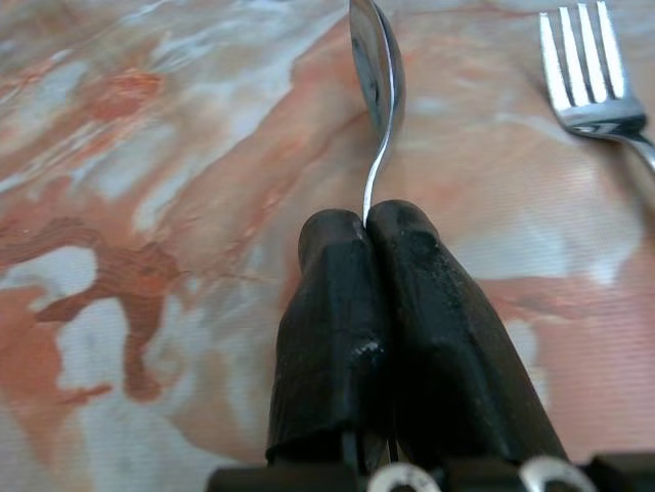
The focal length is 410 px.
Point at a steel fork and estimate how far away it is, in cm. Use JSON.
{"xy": [595, 103], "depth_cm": 13.3}
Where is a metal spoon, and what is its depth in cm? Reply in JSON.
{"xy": [376, 53], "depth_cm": 12.5}
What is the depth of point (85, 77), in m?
0.235
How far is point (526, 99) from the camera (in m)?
0.143
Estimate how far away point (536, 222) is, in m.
0.112
